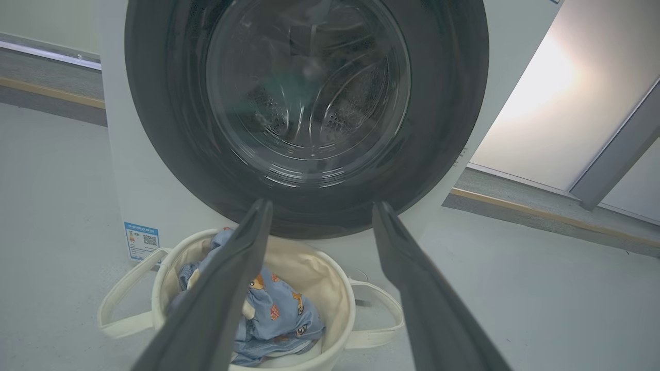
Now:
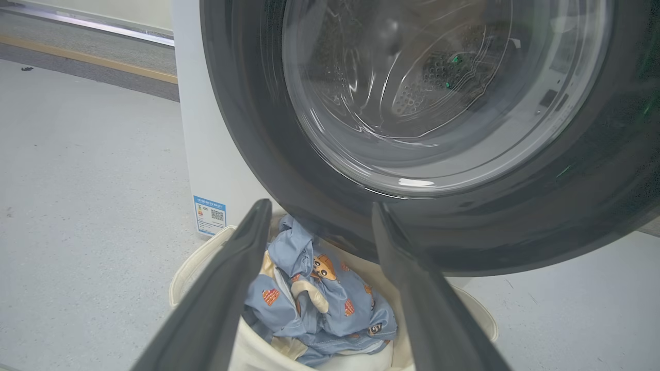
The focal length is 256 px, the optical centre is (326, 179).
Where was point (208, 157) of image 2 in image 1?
[138, 183]
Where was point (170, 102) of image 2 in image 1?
[100, 129]
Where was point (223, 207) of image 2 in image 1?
[155, 231]
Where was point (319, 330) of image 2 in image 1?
[250, 337]
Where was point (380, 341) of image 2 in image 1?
[308, 341]
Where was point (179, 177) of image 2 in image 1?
[110, 205]
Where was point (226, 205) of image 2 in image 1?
[158, 230]
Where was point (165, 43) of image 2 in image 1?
[97, 68]
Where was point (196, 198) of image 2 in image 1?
[127, 224]
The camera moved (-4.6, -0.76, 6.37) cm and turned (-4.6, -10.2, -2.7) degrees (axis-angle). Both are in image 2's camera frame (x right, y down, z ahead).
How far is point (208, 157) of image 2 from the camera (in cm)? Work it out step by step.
In image 1: (138, 183)
Lens distortion: small
Corrected for the turn = (138, 183) rotated by (4.6, 10.2, 2.7) degrees = (201, 156)
Shift in x = 201 - 208 = -7 px, too small to triangulate
Depth by eye ≈ 43.5 cm
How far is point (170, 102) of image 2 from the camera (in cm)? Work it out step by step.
In image 1: (100, 129)
Lens distortion: small
Corrected for the turn = (100, 129) rotated by (4.6, 10.2, 2.7) degrees = (170, 106)
Shift in y = 106 - 102 = 4 px, too small to triangulate
Depth by eye ≈ 110.6 cm
